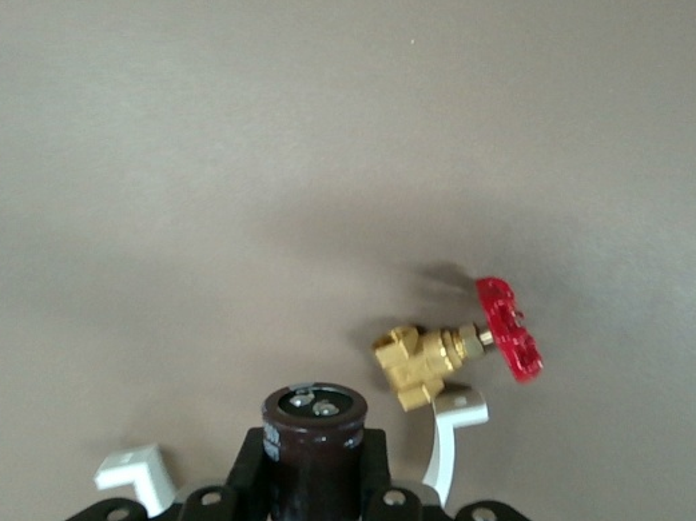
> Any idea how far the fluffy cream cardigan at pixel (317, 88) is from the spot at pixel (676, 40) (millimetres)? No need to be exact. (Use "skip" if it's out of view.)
skip
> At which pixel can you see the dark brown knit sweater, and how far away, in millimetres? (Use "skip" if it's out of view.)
skip
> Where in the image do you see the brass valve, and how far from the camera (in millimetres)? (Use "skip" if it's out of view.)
(417, 362), 244 millimetres
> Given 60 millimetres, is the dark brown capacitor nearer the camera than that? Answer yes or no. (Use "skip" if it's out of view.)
No.
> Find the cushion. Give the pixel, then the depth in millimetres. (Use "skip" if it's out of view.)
skip
